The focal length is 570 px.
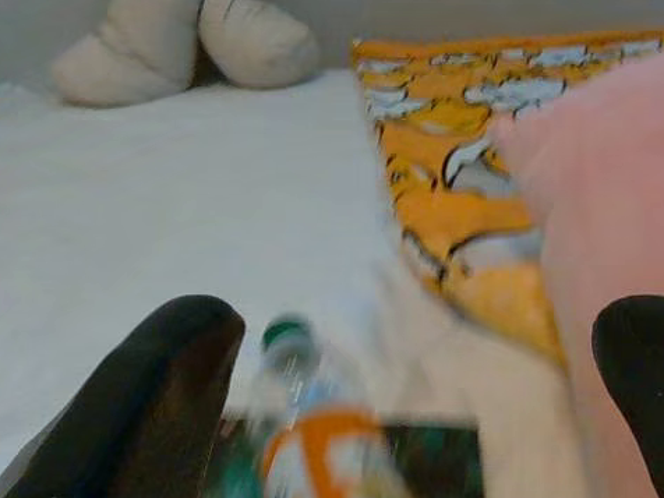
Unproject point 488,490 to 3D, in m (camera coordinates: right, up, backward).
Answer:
(0.075, -0.116, -0.262)

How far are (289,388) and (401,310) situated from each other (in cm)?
15.5

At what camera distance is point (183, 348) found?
0.082 m

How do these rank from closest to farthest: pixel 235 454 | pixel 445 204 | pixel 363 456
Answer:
1. pixel 363 456
2. pixel 235 454
3. pixel 445 204

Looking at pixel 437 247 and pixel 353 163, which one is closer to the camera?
pixel 437 247

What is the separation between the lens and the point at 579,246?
0.250 m

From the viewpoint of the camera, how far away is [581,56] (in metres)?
0.986

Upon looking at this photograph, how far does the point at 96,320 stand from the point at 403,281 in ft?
0.762

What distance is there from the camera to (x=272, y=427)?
24.4cm

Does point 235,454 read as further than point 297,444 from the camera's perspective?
Yes

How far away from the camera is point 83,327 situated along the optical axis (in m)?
0.430

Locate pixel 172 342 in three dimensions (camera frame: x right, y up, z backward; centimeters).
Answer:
(-2.2, -1.3, -8.2)

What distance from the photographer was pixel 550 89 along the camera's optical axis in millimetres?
831

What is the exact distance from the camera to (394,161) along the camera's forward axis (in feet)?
2.074

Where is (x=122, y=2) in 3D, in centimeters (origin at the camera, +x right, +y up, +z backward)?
(-36.7, 43.2, -104.5)

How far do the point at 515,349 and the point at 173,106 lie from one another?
2.572 ft

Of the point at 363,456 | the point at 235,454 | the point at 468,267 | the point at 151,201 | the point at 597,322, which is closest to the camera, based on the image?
the point at 597,322

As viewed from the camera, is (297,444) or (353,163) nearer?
(297,444)

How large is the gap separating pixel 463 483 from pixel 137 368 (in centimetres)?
22.6

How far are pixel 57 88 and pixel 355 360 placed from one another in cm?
93.0

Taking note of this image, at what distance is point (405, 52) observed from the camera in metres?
1.128

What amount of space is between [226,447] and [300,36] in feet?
2.883

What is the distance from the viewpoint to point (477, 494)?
0.835ft
